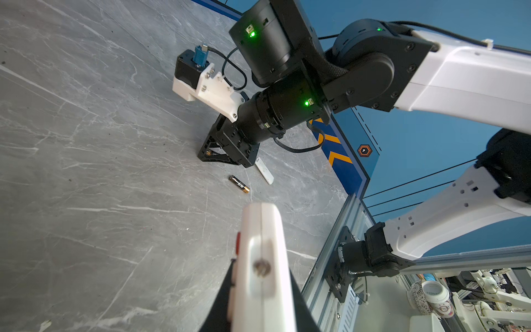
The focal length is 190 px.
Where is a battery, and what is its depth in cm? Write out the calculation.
Pixel: (233, 178)
Opposite edges: (229, 176), (248, 191)
Apparent size = sqrt((248 - 229)^2 + (191 - 176)^2) = 24 px
Real size: about 4.6 cm
Distance from the camera = focal length * real size / apparent size = 190 * 4.6 / 24 = 36.4 cm
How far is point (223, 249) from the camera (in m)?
0.281
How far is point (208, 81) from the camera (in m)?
0.237
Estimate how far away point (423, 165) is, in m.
0.587
